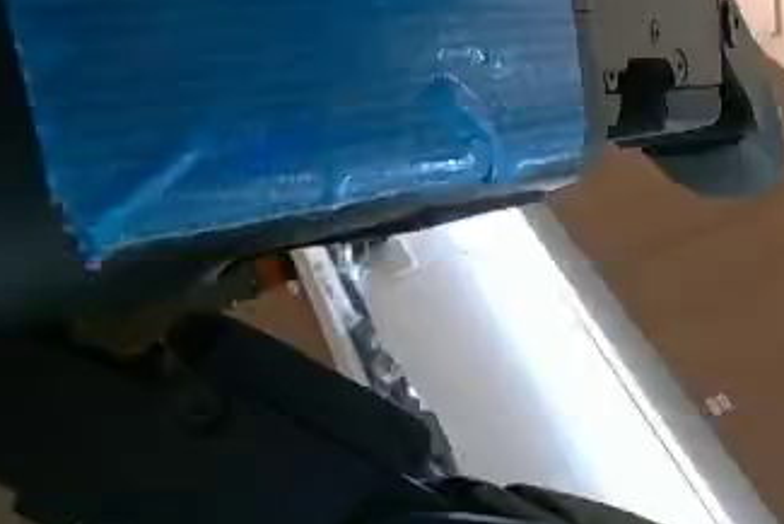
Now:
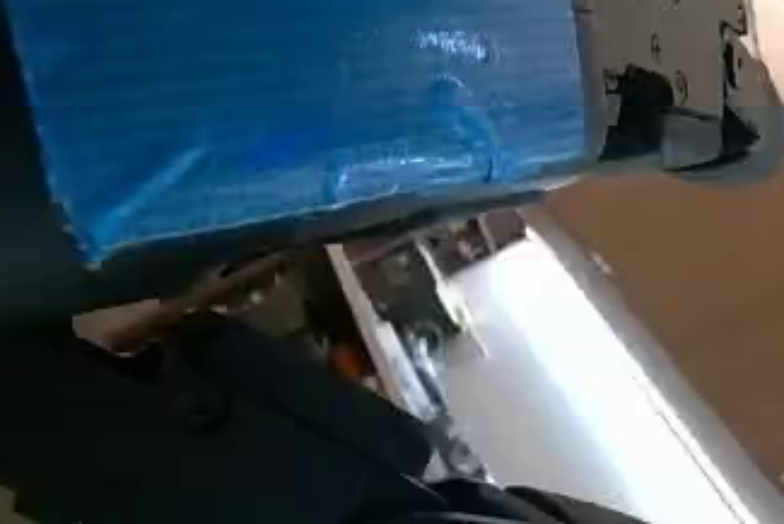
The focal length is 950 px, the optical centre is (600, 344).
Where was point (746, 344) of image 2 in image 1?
[678, 266]
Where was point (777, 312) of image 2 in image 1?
[711, 236]
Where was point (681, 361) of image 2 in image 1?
[612, 280]
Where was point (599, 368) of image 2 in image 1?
[528, 283]
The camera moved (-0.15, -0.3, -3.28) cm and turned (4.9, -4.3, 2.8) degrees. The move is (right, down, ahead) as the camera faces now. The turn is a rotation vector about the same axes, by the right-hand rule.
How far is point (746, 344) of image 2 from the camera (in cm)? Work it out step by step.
Match in image 1: (678, 266)
Lens distortion: small
With the camera's turn undone = (678, 266) rotated by (-4.9, 4.3, -2.8) degrees = (748, 342)
Shift in x = 748 - 746 = 2 px, too small to triangulate
Depth by eye ≈ 253.4 cm
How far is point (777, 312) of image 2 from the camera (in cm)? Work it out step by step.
Match in image 1: (711, 236)
Lens distortion: small
With the camera's turn undone = (711, 236) rotated by (-4.9, 4.3, -2.8) degrees = (780, 310)
Shift in x = 780 - 777 = 3 px, too small to triangulate
Depth by eye ≈ 258.2 cm
